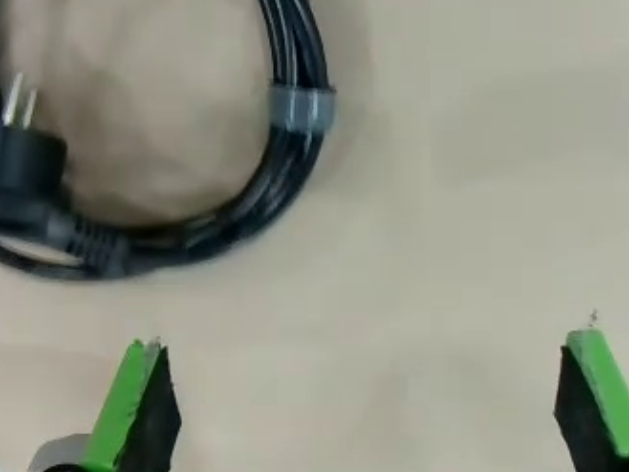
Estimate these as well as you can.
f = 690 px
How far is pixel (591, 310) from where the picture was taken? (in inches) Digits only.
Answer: 9.9
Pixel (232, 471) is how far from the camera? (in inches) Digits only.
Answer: 11.8
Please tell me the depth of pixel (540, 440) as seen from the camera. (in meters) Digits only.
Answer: 0.283
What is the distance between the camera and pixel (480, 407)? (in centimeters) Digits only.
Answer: 27.5
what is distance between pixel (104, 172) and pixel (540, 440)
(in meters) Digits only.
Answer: 0.210
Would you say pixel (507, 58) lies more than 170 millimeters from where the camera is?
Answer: Yes.
